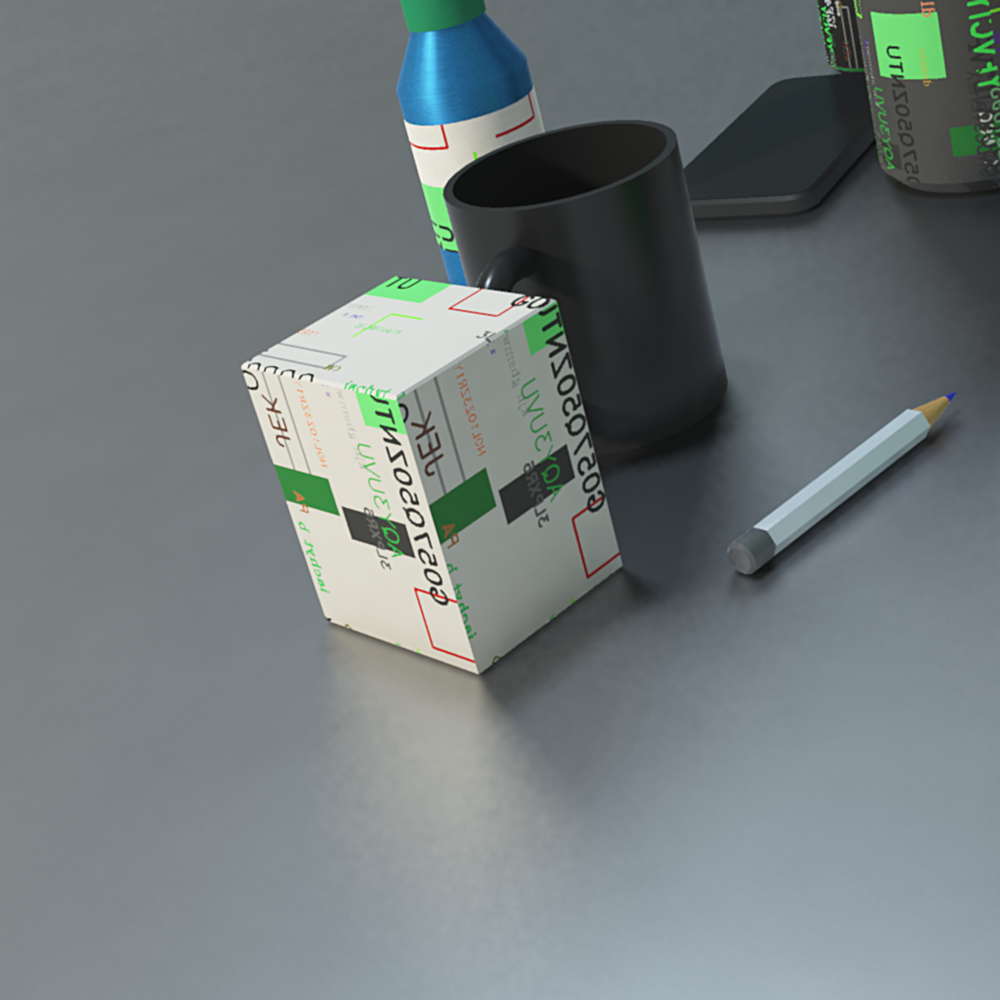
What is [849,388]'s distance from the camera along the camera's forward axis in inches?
23.00

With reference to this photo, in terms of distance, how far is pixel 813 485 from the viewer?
1.699ft

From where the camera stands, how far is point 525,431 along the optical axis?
48.7 centimetres

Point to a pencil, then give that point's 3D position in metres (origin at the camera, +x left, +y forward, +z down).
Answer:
[834, 487], at (-0.090, 0.518, -0.003)

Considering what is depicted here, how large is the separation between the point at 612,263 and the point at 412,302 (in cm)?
7.6

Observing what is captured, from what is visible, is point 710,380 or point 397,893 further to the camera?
point 710,380

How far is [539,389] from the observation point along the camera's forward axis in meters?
0.488

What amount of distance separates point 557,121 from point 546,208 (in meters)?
0.371

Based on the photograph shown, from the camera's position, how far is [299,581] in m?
0.561

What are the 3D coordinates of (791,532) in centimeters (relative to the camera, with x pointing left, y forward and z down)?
(-7.7, 50.6, 0.9)

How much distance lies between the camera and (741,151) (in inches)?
30.62

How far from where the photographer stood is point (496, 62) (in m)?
0.702

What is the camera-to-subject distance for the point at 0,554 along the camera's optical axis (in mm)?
630

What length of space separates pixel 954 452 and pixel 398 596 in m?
0.161

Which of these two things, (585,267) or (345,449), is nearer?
(345,449)

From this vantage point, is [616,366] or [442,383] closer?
[442,383]

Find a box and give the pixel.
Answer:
(437, 466)

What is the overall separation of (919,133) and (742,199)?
2.84 inches

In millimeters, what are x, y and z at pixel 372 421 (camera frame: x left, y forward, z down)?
(31, 468, -19)
